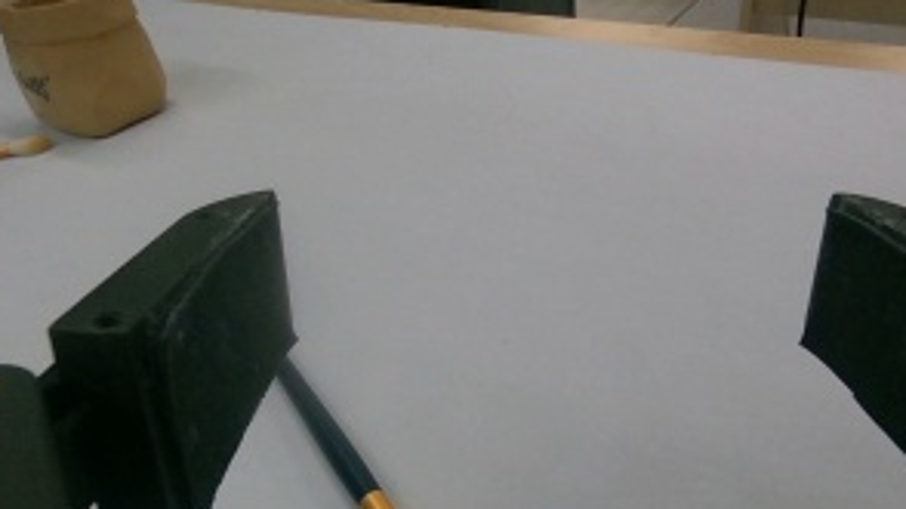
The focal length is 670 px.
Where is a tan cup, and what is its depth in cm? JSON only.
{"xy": [84, 66], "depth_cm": 37.1}
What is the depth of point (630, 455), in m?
0.188
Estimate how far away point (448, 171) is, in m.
0.329
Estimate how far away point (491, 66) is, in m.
0.436
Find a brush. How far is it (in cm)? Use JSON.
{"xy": [35, 143], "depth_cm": 38.3}
